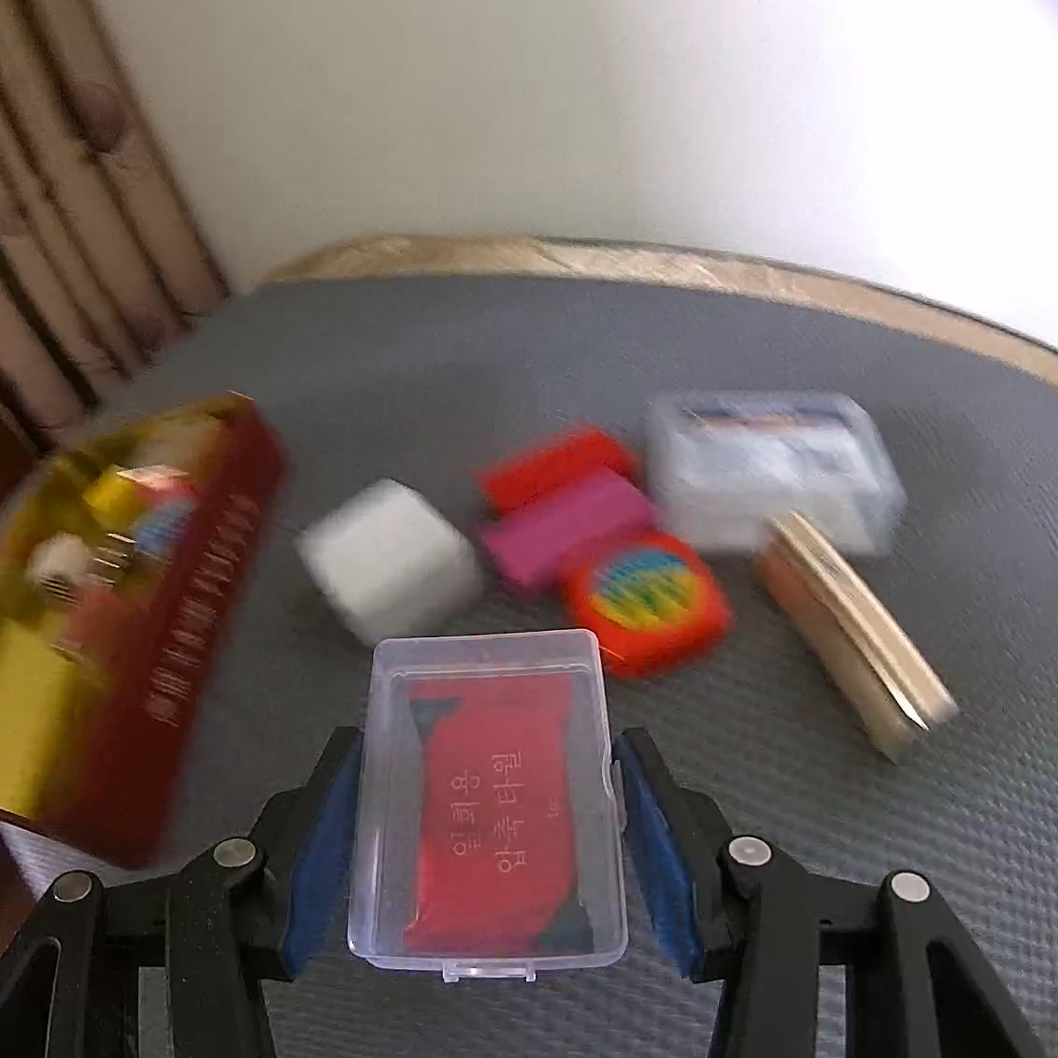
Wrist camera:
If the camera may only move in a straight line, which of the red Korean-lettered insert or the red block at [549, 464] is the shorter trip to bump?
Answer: The red Korean-lettered insert.
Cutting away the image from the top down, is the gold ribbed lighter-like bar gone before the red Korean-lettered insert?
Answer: Yes.
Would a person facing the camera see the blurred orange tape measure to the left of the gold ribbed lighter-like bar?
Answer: No.
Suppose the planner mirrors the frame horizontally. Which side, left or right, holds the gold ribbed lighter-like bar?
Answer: Left.
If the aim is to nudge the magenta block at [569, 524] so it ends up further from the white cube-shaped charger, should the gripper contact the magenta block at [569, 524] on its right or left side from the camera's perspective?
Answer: Left.
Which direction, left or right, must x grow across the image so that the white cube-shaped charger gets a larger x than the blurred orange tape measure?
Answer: Left.
